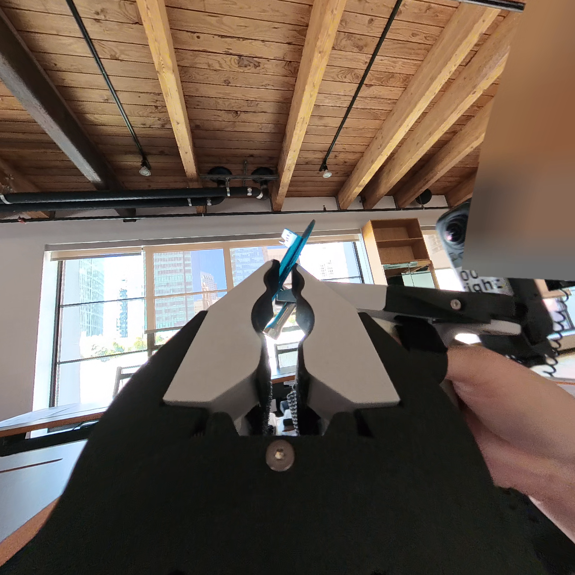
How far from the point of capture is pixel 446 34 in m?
2.12

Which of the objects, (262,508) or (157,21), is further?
(157,21)

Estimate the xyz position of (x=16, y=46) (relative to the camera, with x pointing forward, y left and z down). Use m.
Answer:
(1.726, 1.936, -1.724)

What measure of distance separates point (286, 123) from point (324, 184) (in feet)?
4.61

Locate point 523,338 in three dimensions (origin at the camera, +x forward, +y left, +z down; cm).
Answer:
(16.2, -15.8, 3.4)

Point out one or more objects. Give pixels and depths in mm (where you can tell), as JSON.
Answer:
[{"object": "wooden shelf", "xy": [398, 246], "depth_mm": 4431}, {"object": "blue metal disc", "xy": [295, 249], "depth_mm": 136}, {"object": "screw", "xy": [277, 325]}]

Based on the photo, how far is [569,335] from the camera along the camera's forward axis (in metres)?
4.82

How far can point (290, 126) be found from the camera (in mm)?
2718

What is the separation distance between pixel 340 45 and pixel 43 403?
5.15m

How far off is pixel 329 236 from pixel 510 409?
14.132ft

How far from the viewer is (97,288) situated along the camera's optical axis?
3.64 metres

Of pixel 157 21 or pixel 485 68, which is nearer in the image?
pixel 157 21

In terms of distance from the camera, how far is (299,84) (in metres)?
2.30

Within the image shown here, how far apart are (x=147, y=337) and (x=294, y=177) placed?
3325 millimetres

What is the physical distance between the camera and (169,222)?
376.4 cm

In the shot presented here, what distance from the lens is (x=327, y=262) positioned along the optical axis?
4467 millimetres

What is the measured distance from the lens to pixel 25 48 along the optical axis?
1.80m
